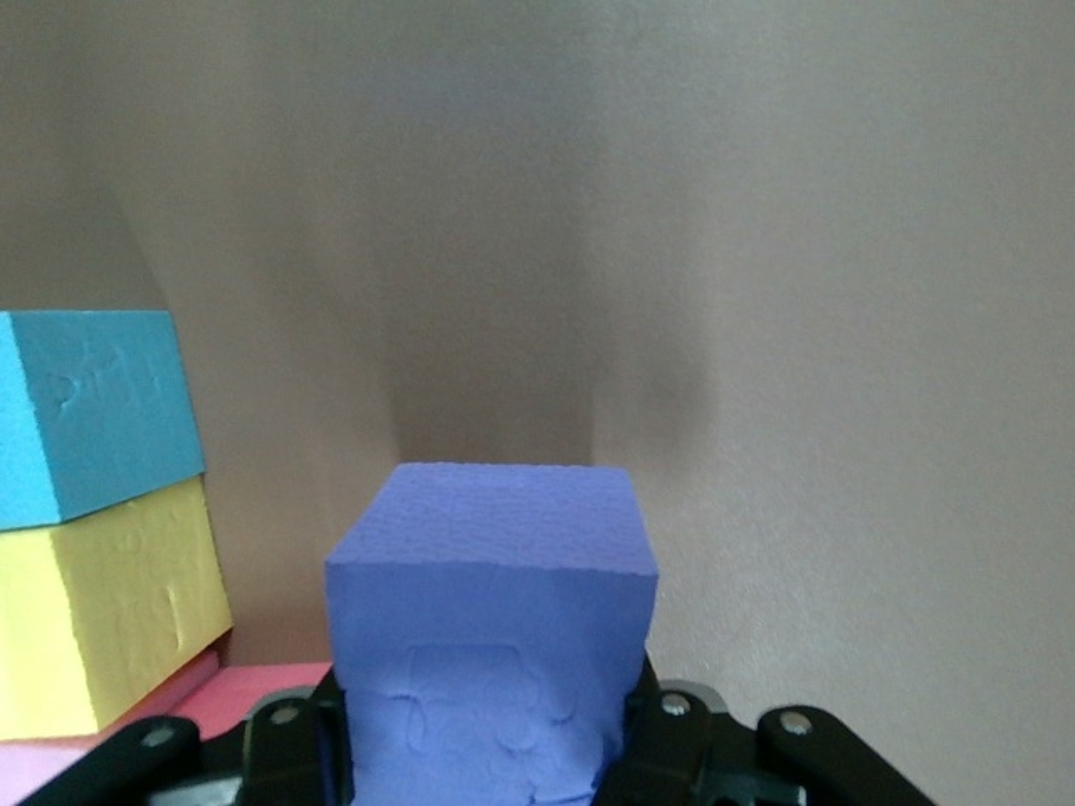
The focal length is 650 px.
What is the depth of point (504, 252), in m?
0.211
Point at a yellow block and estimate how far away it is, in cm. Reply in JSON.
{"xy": [113, 600], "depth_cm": 19.0}
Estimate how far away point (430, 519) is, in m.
0.132
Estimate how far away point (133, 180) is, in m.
0.225
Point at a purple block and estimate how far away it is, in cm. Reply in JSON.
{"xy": [491, 588], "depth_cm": 11.4}
